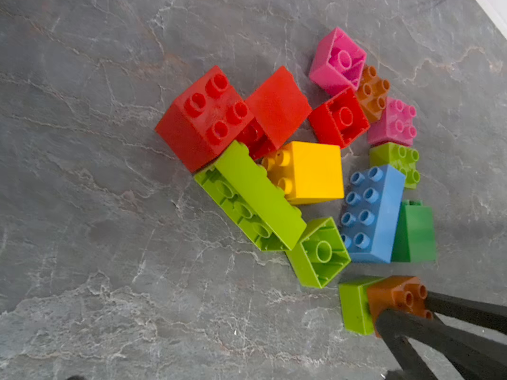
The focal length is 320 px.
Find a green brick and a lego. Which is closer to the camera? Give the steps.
Green brick: pixel (318, 257), depth ≈ 20.0 cm
Lego: pixel (233, 180), depth ≈ 16.6 cm
Comparison: 16.6 < 20.0
Closer: lego
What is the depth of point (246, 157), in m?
0.17
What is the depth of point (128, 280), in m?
0.17
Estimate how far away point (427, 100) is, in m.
0.31
